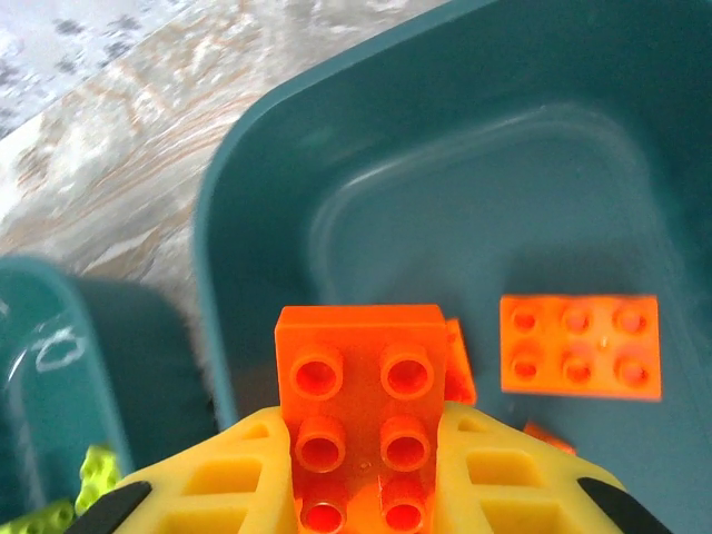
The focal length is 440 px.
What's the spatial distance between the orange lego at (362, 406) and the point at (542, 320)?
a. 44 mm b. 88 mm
b.

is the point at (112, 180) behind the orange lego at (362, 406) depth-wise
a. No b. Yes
b.

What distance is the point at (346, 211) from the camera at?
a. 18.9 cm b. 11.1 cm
a.

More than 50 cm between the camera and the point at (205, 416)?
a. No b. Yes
a.

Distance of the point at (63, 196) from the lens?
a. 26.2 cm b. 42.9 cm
a.

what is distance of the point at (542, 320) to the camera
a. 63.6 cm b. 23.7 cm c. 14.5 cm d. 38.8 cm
c.

